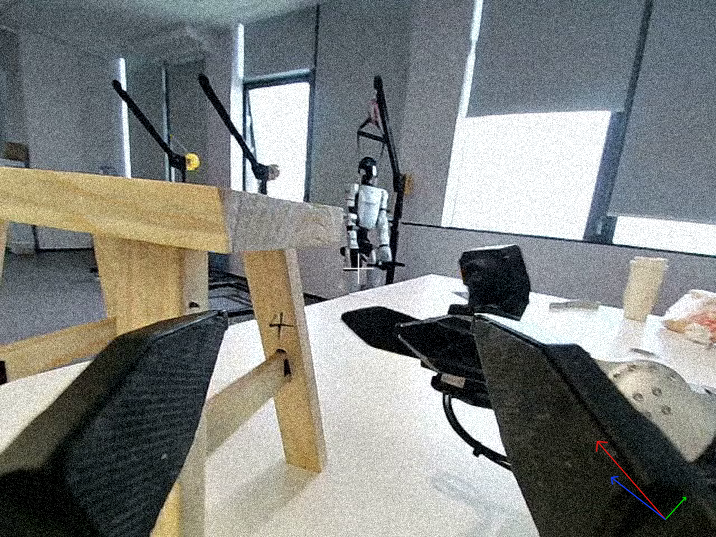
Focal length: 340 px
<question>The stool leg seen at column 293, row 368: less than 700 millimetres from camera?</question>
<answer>Yes.</answer>
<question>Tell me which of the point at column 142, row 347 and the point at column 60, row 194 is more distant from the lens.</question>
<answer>The point at column 60, row 194.</answer>
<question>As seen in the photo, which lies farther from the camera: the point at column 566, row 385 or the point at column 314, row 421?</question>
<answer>The point at column 314, row 421.</answer>
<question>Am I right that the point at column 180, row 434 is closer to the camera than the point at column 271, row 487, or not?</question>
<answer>Yes.</answer>
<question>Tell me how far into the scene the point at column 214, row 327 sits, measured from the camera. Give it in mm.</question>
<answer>93 millimetres.</answer>
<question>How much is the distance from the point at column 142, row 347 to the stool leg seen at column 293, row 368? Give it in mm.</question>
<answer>218 millimetres.</answer>
